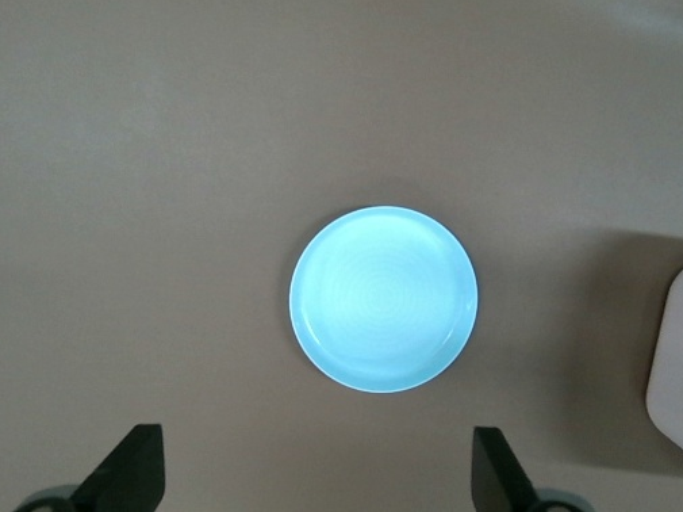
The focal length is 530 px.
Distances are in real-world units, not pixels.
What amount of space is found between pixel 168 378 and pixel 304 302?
6.28 inches

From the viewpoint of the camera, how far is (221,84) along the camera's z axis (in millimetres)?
504

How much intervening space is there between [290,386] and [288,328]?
6.1 centimetres

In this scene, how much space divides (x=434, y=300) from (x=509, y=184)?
0.455ft

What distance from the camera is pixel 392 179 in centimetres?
52.2

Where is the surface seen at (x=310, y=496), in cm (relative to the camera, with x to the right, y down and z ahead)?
(-3.3, 25.4, 55.3)

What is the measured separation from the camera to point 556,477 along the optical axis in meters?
0.564

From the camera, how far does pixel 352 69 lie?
1.668ft

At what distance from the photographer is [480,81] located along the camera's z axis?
516mm

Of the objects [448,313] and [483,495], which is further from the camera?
[448,313]

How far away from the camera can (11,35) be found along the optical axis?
0.490 meters

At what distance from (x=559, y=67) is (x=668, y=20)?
121 mm

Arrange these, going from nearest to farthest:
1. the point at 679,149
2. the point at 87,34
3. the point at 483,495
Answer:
the point at 483,495 → the point at 87,34 → the point at 679,149

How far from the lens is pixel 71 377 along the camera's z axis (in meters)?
0.527

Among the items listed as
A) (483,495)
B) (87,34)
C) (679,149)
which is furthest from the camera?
(679,149)

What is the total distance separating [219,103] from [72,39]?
14.7cm

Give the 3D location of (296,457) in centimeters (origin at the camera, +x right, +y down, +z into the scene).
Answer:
(-4.7, 21.0, 54.7)

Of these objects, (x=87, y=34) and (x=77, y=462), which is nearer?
(x=87, y=34)

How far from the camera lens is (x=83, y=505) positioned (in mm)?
115

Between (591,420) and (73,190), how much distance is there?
1.916ft

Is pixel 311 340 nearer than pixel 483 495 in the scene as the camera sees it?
No

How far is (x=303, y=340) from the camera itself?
0.519 m

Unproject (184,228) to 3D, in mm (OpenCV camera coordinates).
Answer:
(-154, -27, 517)
